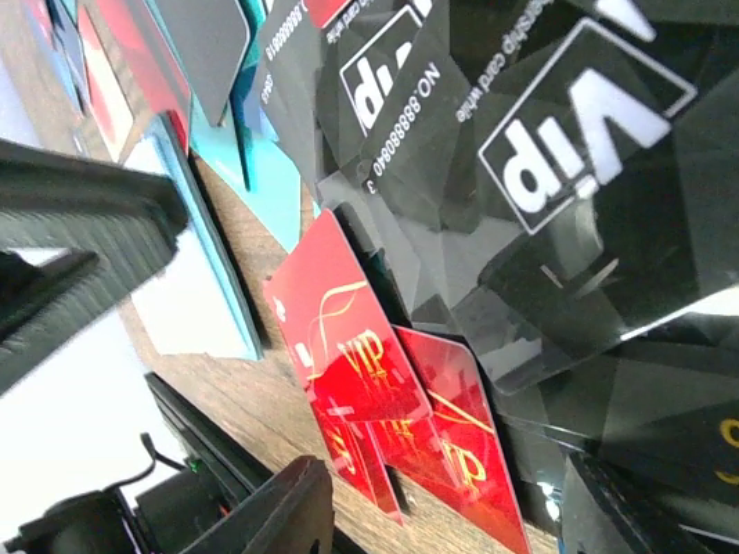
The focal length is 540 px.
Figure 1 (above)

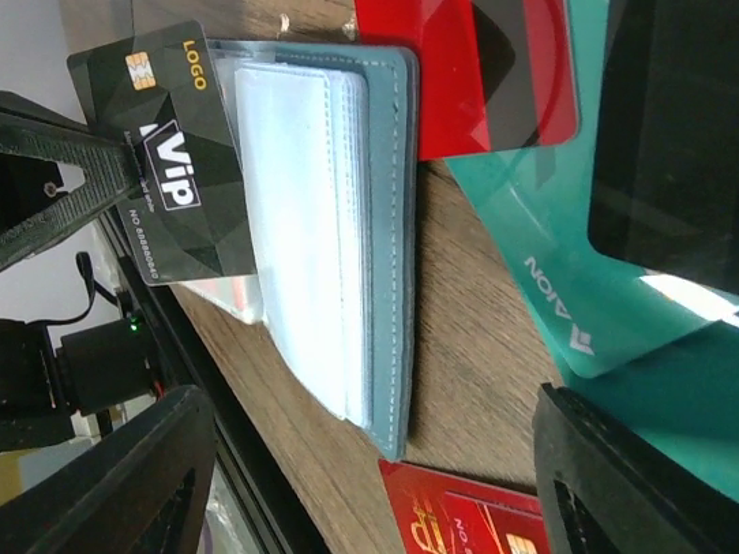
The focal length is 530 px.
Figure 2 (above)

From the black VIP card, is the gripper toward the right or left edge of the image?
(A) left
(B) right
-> (B)
